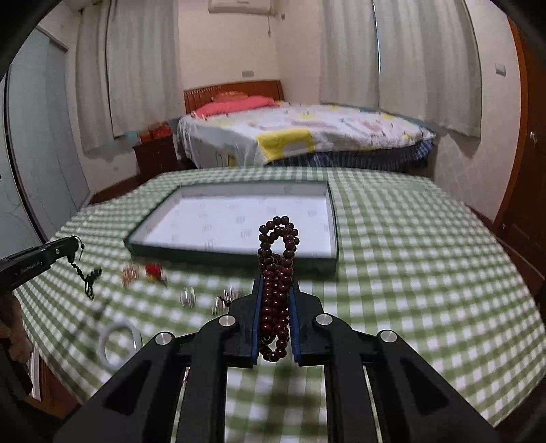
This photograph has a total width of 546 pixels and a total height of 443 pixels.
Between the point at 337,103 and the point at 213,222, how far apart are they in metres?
2.06

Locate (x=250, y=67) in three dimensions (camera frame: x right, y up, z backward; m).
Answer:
(-0.349, 2.206, -2.230)

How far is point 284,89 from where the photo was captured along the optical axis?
251.5 cm

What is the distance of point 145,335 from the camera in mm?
185

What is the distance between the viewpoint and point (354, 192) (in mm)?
426

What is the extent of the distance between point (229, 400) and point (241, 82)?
2980mm

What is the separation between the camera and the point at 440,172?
1248mm

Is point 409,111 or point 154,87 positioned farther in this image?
point 154,87

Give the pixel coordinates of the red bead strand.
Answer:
(278, 269)

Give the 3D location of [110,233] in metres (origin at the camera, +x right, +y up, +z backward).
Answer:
(-0.371, -0.013, -0.364)

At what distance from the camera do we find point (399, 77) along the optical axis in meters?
1.12

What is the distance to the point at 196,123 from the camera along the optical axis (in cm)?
143.8

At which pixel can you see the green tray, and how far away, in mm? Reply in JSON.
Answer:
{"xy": [239, 256], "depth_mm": 251}

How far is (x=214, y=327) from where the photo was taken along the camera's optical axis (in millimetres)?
69

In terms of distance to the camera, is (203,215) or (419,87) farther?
(419,87)

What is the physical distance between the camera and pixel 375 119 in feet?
3.75

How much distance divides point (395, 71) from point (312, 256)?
1.82 m

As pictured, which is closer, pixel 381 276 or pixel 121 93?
pixel 381 276

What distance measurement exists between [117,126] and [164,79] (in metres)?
0.76
